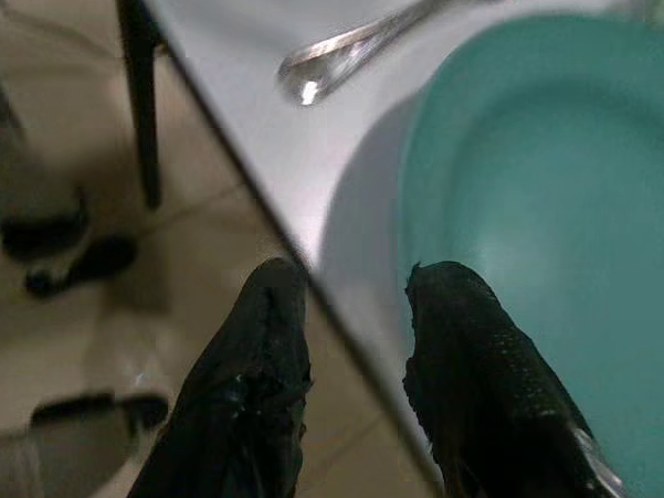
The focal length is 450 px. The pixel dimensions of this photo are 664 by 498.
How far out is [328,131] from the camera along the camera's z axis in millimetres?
154

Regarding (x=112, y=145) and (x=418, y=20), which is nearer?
(x=418, y=20)

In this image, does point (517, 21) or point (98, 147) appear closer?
point (517, 21)

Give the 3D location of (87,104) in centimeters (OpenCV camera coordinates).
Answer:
(-47.2, -28.0, 85.4)

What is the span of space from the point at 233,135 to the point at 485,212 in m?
0.089

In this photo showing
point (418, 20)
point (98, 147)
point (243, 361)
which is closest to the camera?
point (243, 361)

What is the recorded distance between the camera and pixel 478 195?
0.154 metres

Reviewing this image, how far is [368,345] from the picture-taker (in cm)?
12.9

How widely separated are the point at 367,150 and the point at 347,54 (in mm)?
41

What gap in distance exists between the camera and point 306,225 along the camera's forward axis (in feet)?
0.460

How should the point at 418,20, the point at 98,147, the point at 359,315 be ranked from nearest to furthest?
the point at 359,315 → the point at 418,20 → the point at 98,147

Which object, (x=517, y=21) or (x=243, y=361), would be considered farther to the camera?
(x=517, y=21)

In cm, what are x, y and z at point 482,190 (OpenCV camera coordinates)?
(5.2, -2.0, 15.5)

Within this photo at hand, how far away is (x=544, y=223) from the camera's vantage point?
0.523 ft

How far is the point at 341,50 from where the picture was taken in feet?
0.544

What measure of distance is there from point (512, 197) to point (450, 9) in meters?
0.085

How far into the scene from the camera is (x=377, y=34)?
0.171 meters

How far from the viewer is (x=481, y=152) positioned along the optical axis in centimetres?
15.7

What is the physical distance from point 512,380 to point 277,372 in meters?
0.034

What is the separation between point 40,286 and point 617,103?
895 millimetres

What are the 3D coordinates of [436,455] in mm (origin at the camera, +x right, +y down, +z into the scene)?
(17, 34, 74)

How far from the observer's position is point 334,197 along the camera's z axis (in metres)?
0.145

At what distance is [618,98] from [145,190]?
814 millimetres
